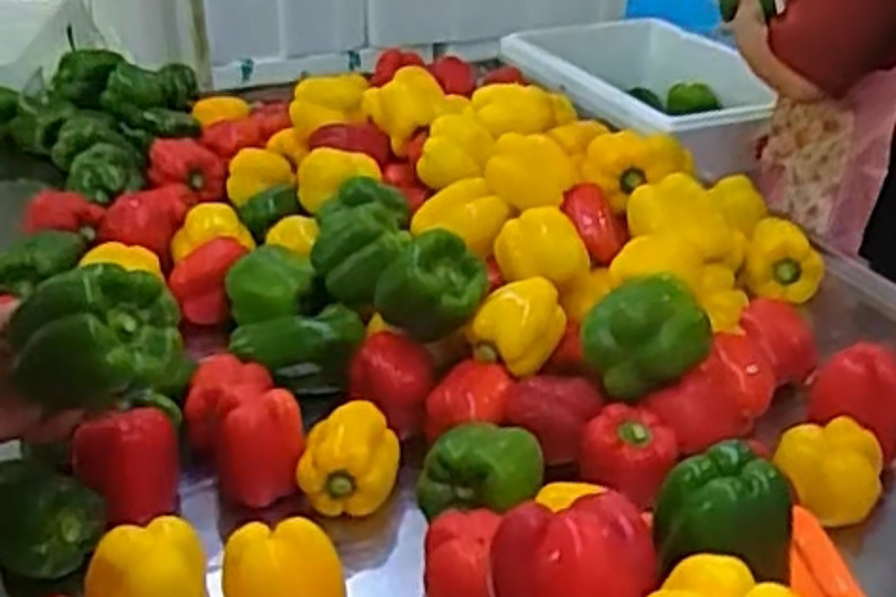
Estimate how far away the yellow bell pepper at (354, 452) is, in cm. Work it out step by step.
Opposite edges: (356, 399), (355, 519)
Real size ≈ 9.7 cm
Apparent size = √((356 - 355)² + (519 - 399)²) = 120 px
Focal length ≈ 1080 px
Distance = focal length × real size / apparent size = 1080 × 9.7 / 120 = 87.3 cm
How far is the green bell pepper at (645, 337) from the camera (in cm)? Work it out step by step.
Opposite edges: (587, 367), (696, 296)
Real size ≈ 11.0 cm
Apparent size = √((696 - 587)² + (367 - 296)²) = 130 px
Distance = focal length × real size / apparent size = 1080 × 11.0 / 130 = 91.4 cm
